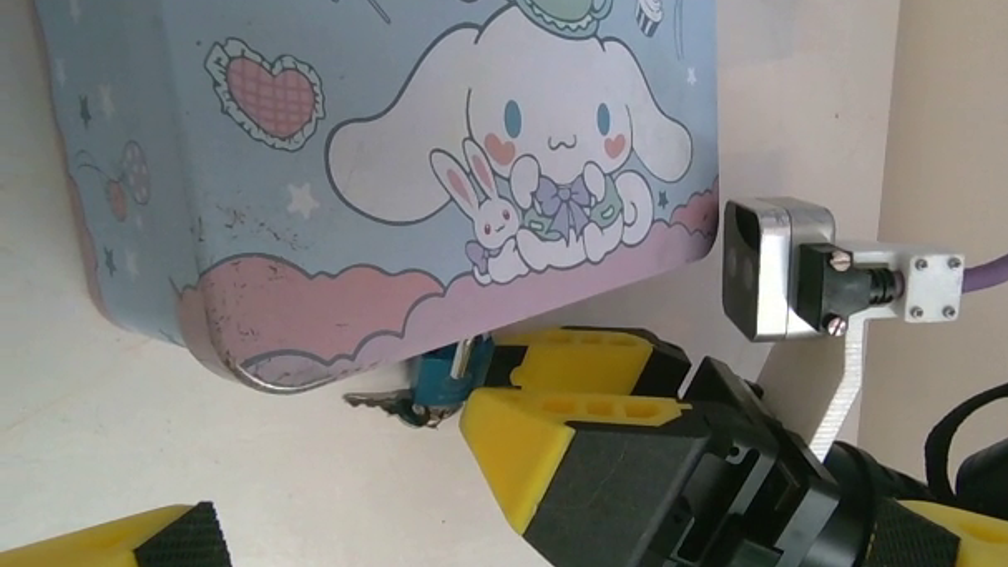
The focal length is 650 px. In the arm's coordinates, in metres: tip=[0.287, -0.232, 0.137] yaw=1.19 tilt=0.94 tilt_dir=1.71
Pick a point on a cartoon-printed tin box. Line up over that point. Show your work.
Cartoon-printed tin box: at (374, 128)
Spot straight below the gripper: (197, 411)
Error right in the image ≈ 0.003 m
Error up in the image ≈ 0.064 m
Image right, in the arm's axes = (cos(yaw), sin(yaw)) = (cos(1.19), sin(1.19)) = (0.372, 0.928)
Image up, in the arm's axes = (-sin(yaw), cos(yaw)) = (-0.928, 0.372)
Move = error right × image right + error up × image up = 0.003 × (0.372, 0.928) + 0.064 × (-0.928, 0.372) = (-0.058, 0.027) m
New position = tip + move = (0.287, -0.232) + (-0.058, 0.027) = (0.229, -0.205) m
Length of the move = √((-0.058)² + 0.027²) = 0.064 m
Lined up before moving (within 0.02 m)? 0.064 ≥ 0.02, so no
